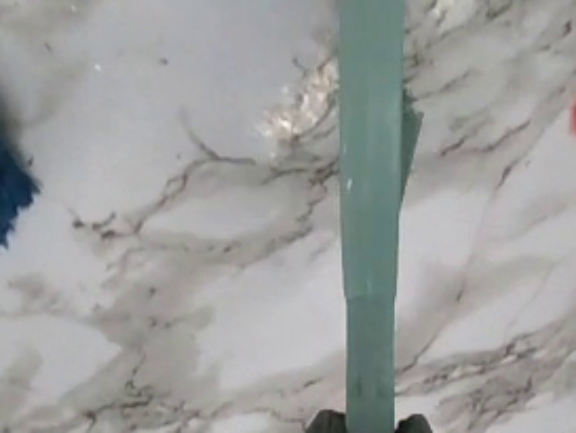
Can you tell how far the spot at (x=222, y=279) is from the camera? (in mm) 301 mm
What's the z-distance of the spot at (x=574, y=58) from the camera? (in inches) 10 in
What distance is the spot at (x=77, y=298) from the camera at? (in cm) 31 cm
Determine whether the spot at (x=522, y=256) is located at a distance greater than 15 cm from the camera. Yes
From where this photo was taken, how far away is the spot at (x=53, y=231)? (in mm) 293 mm
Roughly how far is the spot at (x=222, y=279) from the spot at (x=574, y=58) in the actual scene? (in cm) 14 cm
